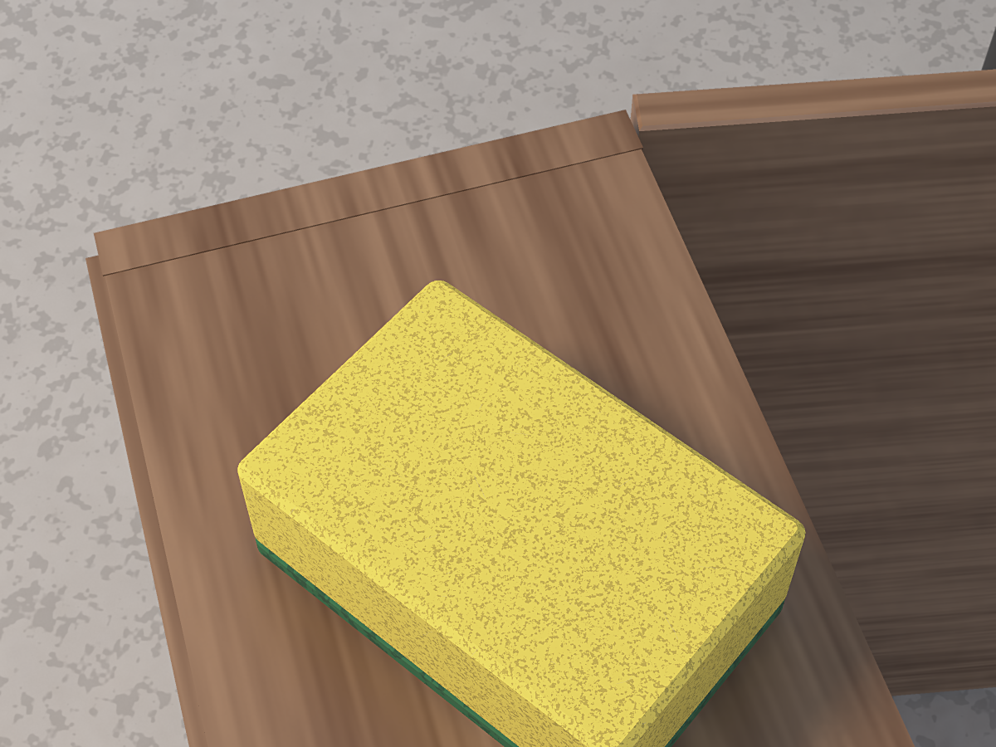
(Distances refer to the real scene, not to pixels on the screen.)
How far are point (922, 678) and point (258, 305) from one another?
0.505m

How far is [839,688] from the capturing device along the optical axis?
386mm

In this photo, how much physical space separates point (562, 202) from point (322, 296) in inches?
2.79

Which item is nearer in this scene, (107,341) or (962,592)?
(107,341)

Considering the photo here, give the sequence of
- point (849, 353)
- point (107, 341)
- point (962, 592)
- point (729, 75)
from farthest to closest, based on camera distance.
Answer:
point (729, 75), point (962, 592), point (849, 353), point (107, 341)

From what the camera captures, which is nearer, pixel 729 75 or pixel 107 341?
pixel 107 341

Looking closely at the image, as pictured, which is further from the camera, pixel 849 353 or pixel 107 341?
pixel 849 353

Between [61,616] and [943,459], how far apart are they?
46.7 centimetres

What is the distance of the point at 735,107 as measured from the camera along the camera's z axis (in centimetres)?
48.2

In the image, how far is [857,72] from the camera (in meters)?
1.089

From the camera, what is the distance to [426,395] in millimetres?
383

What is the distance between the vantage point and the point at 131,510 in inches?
36.05

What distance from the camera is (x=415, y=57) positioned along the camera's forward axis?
109.7 centimetres

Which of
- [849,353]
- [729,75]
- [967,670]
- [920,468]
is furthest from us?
[729,75]

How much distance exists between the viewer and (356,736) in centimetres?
38.0

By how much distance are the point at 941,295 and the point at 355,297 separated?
0.707 feet

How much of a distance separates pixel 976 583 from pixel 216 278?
431 millimetres

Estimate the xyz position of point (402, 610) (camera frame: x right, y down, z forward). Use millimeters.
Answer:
(-20, 50, 360)

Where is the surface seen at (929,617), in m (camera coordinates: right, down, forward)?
(0.196, 0.111, 0.776)

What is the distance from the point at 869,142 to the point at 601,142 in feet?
0.263

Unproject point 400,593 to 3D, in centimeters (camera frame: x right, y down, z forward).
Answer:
(-2.0, 4.6, 35.7)

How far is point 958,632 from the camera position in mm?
794

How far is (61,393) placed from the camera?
37.68 inches
